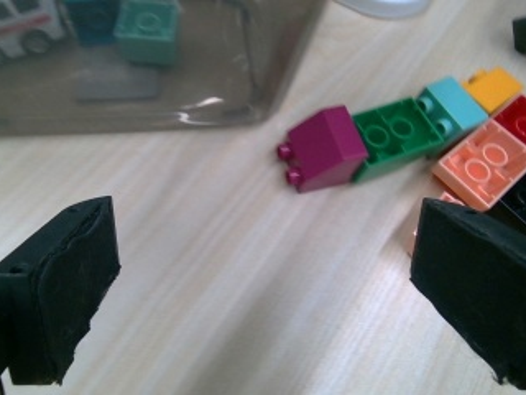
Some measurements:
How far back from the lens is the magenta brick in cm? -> Depth: 17.8cm.
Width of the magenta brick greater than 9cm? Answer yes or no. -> No
